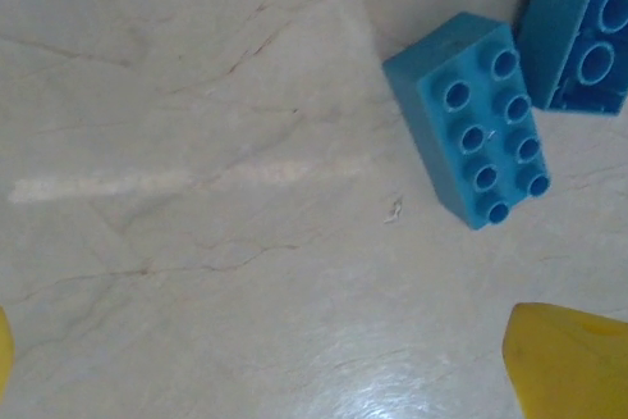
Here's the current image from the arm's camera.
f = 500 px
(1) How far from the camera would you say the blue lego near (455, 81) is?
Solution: around 0.136 m
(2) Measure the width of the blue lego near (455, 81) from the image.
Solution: around 0.035 m
